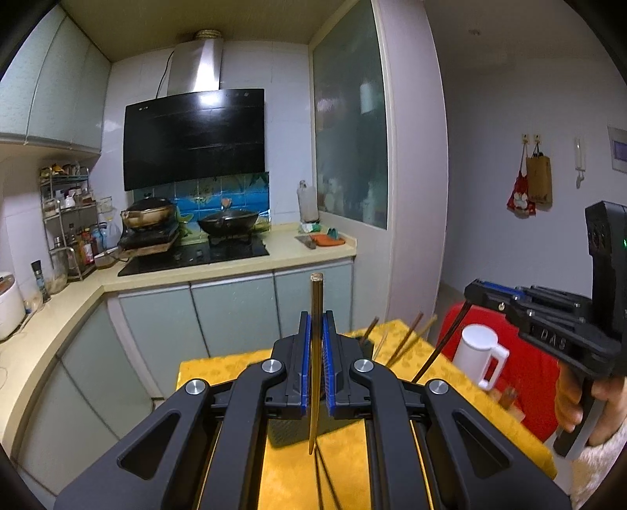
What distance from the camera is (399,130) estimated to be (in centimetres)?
73.1

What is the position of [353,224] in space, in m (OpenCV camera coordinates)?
(0.190, -0.171, 1.121)

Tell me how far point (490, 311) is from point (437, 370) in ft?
1.374

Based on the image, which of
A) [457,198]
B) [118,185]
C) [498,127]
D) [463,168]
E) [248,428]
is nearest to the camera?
[248,428]

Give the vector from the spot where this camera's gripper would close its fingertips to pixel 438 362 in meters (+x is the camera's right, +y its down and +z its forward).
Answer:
(0.319, 0.223, 0.384)

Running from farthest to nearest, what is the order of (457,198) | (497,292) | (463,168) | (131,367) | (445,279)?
(445,279), (457,198), (463,168), (131,367), (497,292)

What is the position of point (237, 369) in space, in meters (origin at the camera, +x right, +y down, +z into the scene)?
(-0.186, 0.266, 0.531)

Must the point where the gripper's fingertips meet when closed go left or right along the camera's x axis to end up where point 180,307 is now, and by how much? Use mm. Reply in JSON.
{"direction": "left", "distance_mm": 562}

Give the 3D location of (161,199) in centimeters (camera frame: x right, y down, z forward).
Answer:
(-76.0, -30.8, 101.6)

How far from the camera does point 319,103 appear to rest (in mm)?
1266

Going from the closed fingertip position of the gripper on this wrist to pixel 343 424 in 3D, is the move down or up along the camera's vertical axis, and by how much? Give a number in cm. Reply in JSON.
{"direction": "down", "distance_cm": 26.4}

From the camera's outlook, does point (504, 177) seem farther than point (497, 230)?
No

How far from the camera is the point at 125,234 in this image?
1023mm

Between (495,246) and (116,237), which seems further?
(495,246)

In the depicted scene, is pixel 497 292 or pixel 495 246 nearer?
pixel 497 292

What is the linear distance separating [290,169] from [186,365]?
1.270 m

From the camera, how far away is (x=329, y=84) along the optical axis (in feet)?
3.628

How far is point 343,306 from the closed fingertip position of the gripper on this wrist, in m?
1.104

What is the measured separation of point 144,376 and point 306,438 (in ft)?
3.570

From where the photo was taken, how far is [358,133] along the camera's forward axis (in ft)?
3.111

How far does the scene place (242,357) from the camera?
0.575 m

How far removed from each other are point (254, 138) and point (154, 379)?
1.421 m

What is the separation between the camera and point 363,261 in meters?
1.061

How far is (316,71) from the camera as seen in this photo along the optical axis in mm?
1211

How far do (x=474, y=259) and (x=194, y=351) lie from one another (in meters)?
2.250

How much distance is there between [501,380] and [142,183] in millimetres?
1930

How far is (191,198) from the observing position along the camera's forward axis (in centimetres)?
128.7
